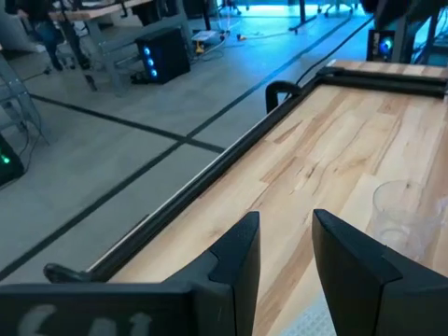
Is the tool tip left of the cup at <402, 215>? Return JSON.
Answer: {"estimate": true}
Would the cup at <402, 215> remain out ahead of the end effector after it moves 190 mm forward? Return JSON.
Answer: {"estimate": true}
